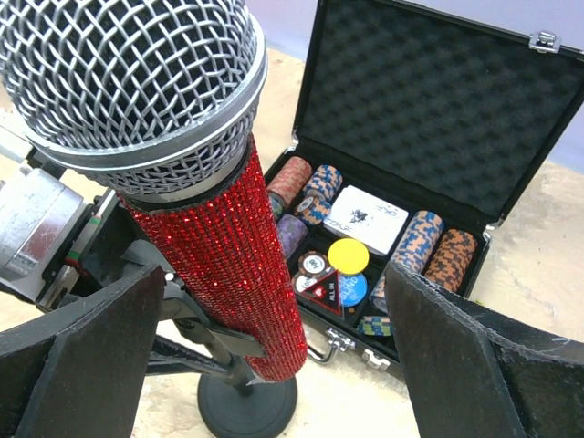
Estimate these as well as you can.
How much farther than the spot at pixel (2, 275) is the spot at pixel (574, 166) from the camera?
[1] 438 mm [2] 924 mm [3] 208 mm
Answer: 1
How much farther than the red-glitter microphone @ (228, 247) is the spot at pixel (428, 206) from the camera?
[1] 374 mm [2] 611 mm [3] 997 mm [4] 1628 mm
Answer: 1
How much farther than the spot at pixel (105, 24) is the spot at pixel (512, 44) from the camera?
[1] 320 mm [2] 171 mm
Answer: 1
How much farther than the spot at pixel (500, 389) is the spot at pixel (41, 166) from the camera?
[1] 95 mm [2] 58 mm [3] 157 mm
Answer: 1
What's the spatial distance between the red-glitter microphone @ (228, 247) and the spot at pixel (41, 166)?
[1] 50 mm [2] 97 mm [3] 26 mm [4] 13 mm
Answer: 2
What is the true 3D distance from the spot at pixel (500, 389) to the spot at pixel (512, 44)?
[1] 429 mm [2] 254 mm
Answer: 1
Roughly how far is the spot at pixel (574, 166) from the spot at pixel (105, 24) in the actual scene?
[1] 330 mm [2] 696 mm
Answer: 2
